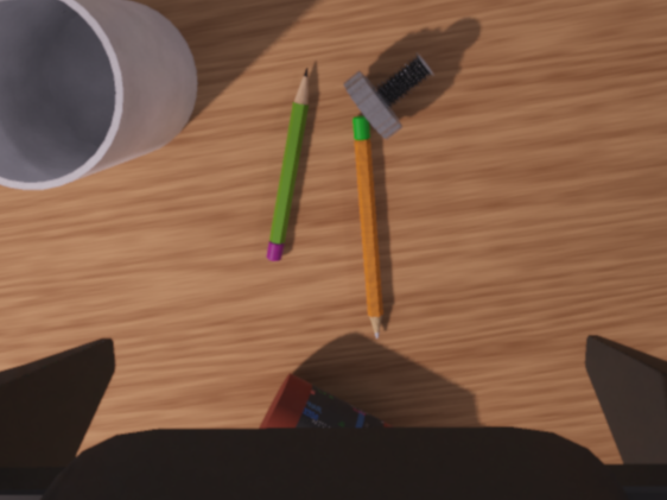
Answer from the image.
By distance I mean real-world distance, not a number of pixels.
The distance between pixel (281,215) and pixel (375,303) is 7.5cm.
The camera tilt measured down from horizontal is 74 degrees.
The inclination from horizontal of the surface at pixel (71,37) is 0 degrees.
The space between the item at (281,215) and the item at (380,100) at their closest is 2.3cm.
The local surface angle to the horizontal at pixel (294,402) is 56 degrees.
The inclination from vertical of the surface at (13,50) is 0 degrees.
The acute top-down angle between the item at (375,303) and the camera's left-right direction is 85 degrees.
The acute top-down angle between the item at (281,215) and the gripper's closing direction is 78 degrees.
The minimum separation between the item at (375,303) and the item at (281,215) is 2.5cm.
